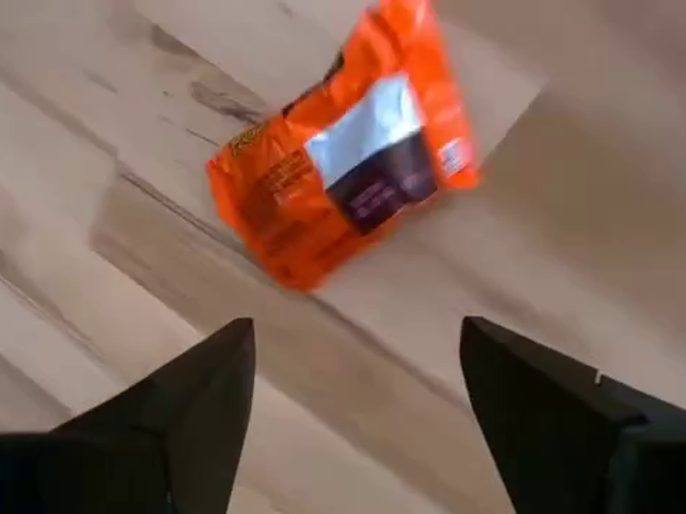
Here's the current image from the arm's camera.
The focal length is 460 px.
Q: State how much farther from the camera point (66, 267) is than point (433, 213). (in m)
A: Approx. 0.045 meters.
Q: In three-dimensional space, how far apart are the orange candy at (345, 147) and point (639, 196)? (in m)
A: Approx. 0.078 meters.
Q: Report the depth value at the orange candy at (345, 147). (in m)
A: Approx. 0.129 meters.
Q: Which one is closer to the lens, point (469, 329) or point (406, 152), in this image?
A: Point (469, 329).
